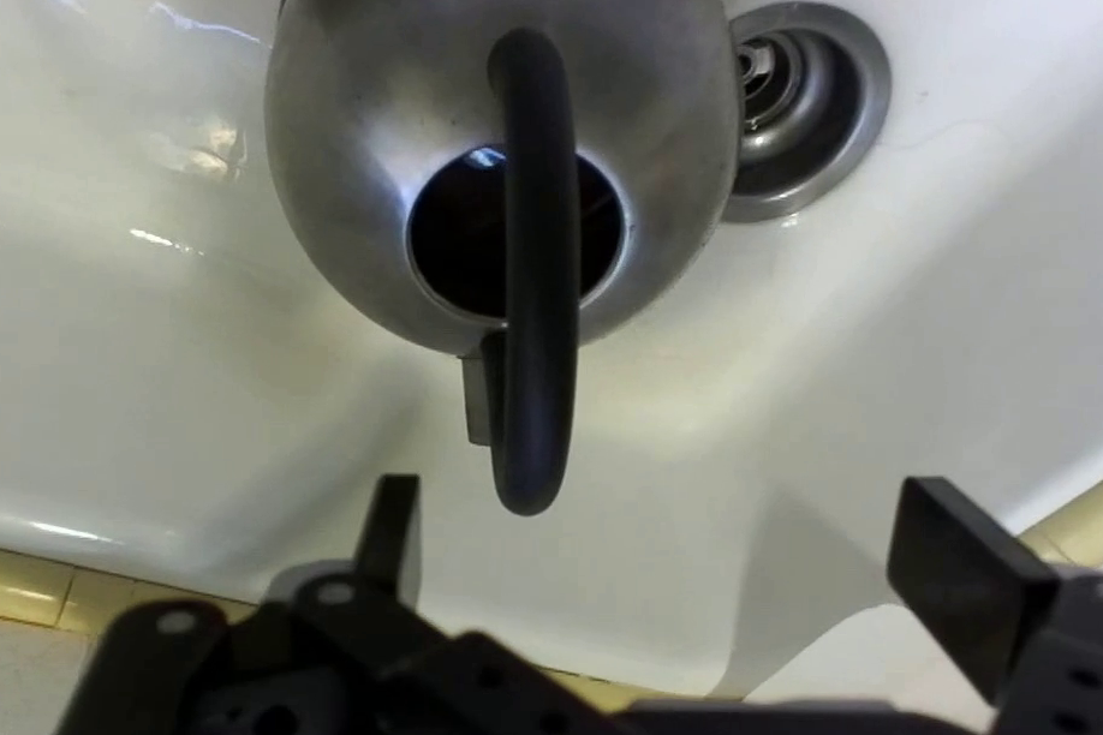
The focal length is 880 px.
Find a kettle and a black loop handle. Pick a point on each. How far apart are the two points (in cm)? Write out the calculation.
Kettle: pixel (532, 192), depth ≈ 23.4 cm
Black loop handle: pixel (526, 351), depth ≈ 23.4 cm
Gap in the image plane ≈ 4.2 cm
Depth gap = 23.4 - 23.4 = 0.0 cm
Straight-line distance = √(gap in the image plane² + depth gap²) = √(4.2² + 0.0²) = 4.2 cm
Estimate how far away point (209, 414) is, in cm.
41.5
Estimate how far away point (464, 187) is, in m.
0.312
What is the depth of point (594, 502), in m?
0.504
